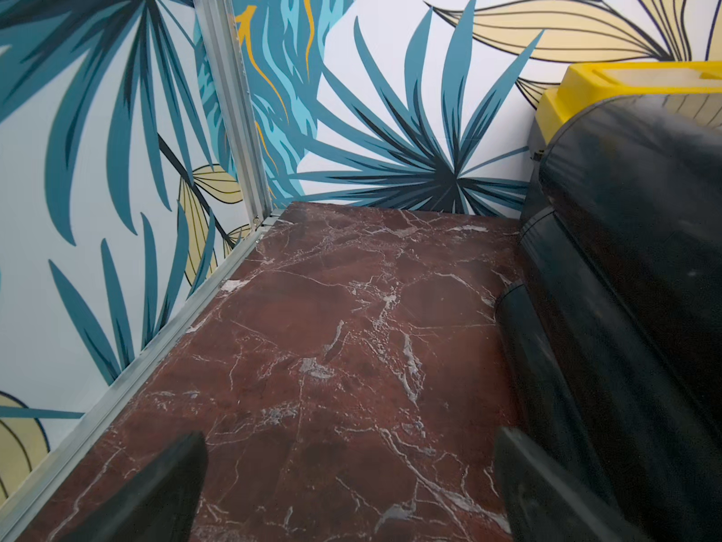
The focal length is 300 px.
**Farther one, pixel 457,369 or pixel 533,279?**
Looking at pixel 457,369 and pixel 533,279, the one further back is pixel 457,369.

**Pixel 85,120 — depth? Give it in cm.**
The distance from the camera to pixel 85,120 is 25.6 cm.

**Who's farther from the camera here, pixel 613,270 or pixel 551,187?**
In this photo, of pixel 613,270 and pixel 551,187, the more distant one is pixel 551,187.

**what is distance of pixel 656,54 to the camera
Give it in cm.**
The depth of pixel 656,54 is 33.3 cm.

**Tell me the distance from the camera to pixel 82,478. Give it in cm.**
The estimated depth of pixel 82,478 from the camera is 19.9 cm.

**How far do you reckon pixel 551,187 is from pixel 82,478? Give it in cm.**
From pixel 551,187 to pixel 82,478 it is 36.0 cm.

**Taking depth into account, what's the distance between pixel 457,369 and pixel 85,120? Give it in cm.**
From pixel 457,369 to pixel 85,120 it is 38.4 cm.

**Based on this photo, what's the distance between pixel 656,54 and pixel 533,279? Give it in cm.**
A straight line from pixel 656,54 to pixel 533,279 would be 31.7 cm long.

